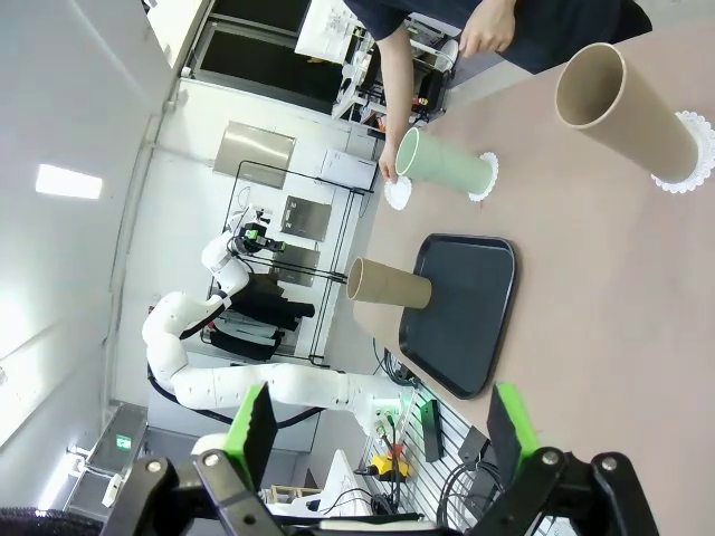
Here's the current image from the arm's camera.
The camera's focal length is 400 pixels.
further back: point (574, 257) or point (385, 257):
point (385, 257)
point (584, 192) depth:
45.9 centimetres
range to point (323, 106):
449.2 centimetres
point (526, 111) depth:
60.2 centimetres
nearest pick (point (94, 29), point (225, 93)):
point (94, 29)
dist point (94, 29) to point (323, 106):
291.0 centimetres
